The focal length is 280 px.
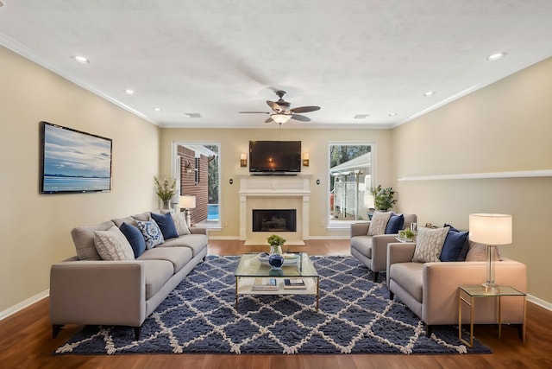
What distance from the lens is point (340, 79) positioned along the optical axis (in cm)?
372

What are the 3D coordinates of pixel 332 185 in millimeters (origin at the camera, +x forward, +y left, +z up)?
(6980, -1432, -22)

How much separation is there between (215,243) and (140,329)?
3808 millimetres

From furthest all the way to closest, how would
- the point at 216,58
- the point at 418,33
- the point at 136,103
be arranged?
the point at 136,103 → the point at 216,58 → the point at 418,33

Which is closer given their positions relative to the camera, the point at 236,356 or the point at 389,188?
the point at 236,356

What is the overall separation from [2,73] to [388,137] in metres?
6.84

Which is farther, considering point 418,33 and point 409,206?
point 409,206

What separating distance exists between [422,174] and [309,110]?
290cm

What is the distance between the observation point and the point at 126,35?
2662 mm

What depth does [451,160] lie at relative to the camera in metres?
4.49

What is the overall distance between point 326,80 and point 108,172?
3.67m

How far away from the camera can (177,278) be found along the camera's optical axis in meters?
3.37

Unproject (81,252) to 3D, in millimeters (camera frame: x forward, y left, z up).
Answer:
(2674, 1888, -661)

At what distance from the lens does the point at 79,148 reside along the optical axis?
381 cm

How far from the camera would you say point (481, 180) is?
3.80 m

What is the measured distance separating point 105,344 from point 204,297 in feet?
3.67

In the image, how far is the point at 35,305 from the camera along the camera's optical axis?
10.00 ft

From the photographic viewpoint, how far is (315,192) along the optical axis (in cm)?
675

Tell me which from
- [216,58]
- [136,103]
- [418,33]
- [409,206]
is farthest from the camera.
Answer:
[409,206]

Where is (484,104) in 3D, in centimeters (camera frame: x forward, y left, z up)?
(382, -289, 111)

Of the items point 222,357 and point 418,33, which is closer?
point 222,357

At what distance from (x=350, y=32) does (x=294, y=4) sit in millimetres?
676

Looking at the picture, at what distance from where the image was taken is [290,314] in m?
2.88
